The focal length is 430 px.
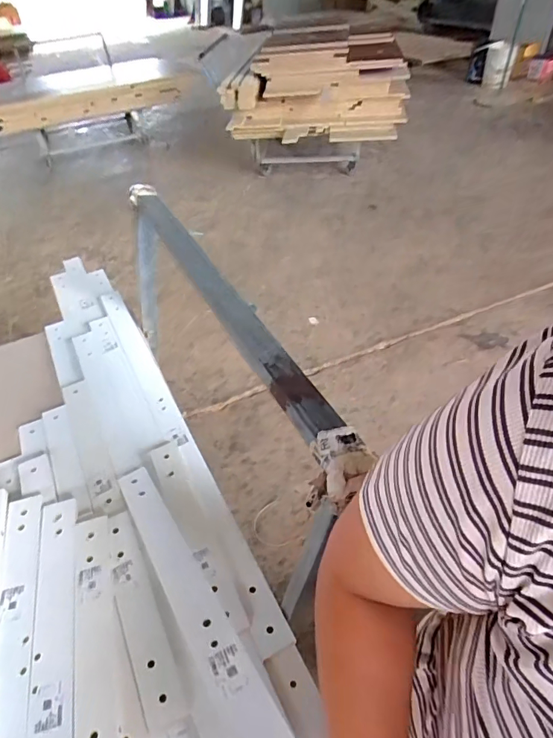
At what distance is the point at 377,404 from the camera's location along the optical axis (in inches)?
70.15

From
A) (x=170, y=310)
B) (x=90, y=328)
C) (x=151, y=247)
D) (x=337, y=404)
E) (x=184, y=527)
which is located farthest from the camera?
(x=170, y=310)

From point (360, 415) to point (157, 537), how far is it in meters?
1.16

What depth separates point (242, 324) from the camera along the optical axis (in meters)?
0.65

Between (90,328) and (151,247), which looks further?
(90,328)

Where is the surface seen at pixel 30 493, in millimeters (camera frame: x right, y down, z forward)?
(-490, 249, 821)

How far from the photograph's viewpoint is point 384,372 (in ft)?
6.37

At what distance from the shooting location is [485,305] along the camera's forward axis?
221.7cm

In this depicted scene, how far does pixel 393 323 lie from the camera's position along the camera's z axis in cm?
207.2

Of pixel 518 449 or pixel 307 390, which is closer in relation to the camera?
pixel 518 449

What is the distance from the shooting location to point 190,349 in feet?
6.83

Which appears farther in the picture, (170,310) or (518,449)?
(170,310)

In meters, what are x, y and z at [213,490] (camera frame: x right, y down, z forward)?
(-0.129, 0.246, 0.851)

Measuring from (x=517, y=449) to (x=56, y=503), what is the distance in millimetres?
825

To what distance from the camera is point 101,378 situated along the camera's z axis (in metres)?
1.10

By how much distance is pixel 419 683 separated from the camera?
386 mm

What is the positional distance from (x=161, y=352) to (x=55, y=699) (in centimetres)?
160.2

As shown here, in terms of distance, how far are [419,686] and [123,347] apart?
1.04m

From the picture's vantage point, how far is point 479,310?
2202 mm

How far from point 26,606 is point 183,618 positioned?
26.9 cm

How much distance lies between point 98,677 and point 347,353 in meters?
1.66

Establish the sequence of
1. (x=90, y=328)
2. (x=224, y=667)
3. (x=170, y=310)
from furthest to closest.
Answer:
1. (x=170, y=310)
2. (x=90, y=328)
3. (x=224, y=667)

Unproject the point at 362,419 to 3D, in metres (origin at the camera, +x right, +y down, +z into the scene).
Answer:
(0.338, 0.206, 1.720)
